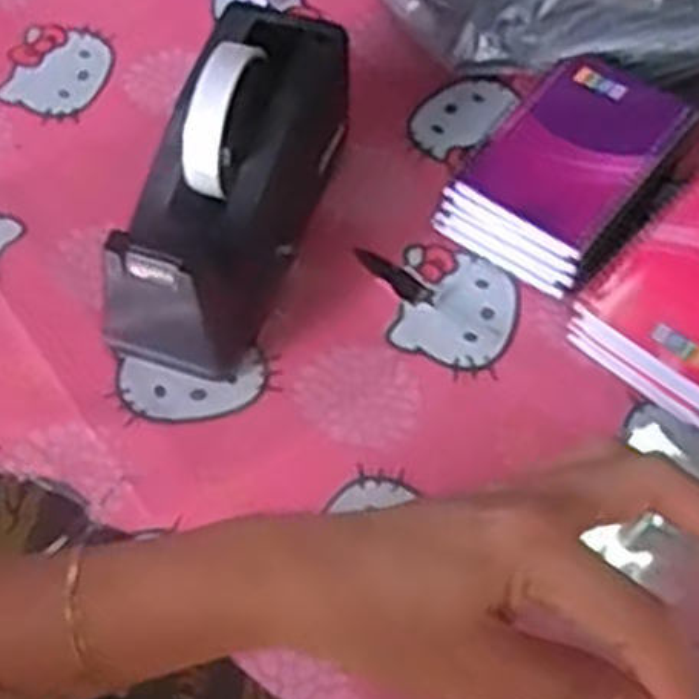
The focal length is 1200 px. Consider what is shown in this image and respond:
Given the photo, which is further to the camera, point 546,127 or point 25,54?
point 25,54

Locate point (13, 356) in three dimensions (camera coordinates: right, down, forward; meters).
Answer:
(-0.193, 0.004, 0.678)

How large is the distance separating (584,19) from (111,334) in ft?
1.13

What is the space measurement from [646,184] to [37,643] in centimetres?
47.3

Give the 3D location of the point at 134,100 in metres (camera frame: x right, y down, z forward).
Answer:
(-0.144, -0.167, 0.796)

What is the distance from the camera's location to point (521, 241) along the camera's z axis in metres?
0.69

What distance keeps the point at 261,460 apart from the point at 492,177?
20.7 cm

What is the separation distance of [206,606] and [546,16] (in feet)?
1.60

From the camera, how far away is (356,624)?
36.3 centimetres

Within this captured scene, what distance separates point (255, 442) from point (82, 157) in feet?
0.80

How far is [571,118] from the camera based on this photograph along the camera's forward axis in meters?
0.72

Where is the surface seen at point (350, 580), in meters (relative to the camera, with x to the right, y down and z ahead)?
(0.000, 0.070, 0.366)

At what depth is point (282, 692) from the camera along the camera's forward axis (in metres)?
0.57

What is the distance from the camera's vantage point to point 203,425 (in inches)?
25.70

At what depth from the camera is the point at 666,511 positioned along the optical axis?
391 mm

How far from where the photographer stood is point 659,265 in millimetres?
652

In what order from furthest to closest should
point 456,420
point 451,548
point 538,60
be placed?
1. point 538,60
2. point 456,420
3. point 451,548

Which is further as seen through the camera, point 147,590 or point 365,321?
point 365,321

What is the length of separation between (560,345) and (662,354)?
6.4cm

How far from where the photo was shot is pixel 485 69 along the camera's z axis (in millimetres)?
770

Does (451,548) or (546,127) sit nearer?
(451,548)

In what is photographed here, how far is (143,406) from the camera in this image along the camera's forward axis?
2.162ft

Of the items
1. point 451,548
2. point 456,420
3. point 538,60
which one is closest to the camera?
point 451,548
